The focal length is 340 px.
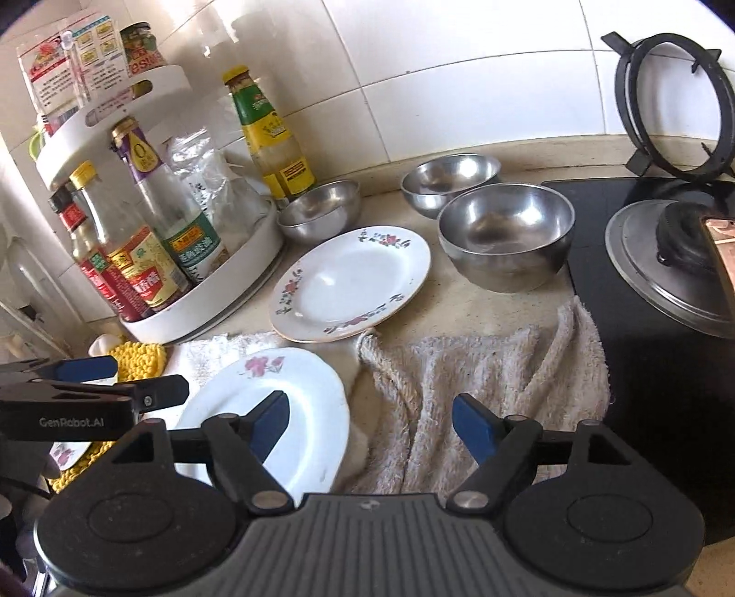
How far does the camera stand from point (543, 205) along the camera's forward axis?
268mm

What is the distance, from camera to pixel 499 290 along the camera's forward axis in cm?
26.7

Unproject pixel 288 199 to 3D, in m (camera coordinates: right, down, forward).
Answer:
(-0.124, -0.178, 0.474)

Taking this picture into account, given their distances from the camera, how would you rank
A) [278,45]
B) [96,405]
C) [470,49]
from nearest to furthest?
1. [96,405]
2. [470,49]
3. [278,45]

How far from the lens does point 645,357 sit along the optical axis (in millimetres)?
180

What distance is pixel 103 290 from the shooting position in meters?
0.343

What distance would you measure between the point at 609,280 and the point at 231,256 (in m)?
0.396

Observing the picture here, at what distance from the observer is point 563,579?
3.4cm

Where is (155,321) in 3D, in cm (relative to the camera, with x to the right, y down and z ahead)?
(-26.7, 0.1, 36.3)

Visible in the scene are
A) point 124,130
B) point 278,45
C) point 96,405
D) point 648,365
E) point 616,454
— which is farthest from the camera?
point 278,45

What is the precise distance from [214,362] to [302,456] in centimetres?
18.0

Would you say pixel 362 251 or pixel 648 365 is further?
pixel 362 251

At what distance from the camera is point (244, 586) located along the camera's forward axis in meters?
0.035

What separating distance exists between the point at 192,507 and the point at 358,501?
31 millimetres

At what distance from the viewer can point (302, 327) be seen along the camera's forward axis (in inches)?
12.38

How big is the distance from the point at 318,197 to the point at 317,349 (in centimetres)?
26.5

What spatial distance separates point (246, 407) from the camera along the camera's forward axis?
0.266m

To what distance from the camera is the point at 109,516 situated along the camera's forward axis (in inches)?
1.59

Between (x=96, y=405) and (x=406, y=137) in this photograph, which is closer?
(x=96, y=405)

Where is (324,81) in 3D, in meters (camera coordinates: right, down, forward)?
(-0.070, -0.345, 0.407)

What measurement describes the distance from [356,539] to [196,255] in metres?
0.400

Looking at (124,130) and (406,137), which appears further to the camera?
(406,137)

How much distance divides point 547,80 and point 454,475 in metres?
0.474
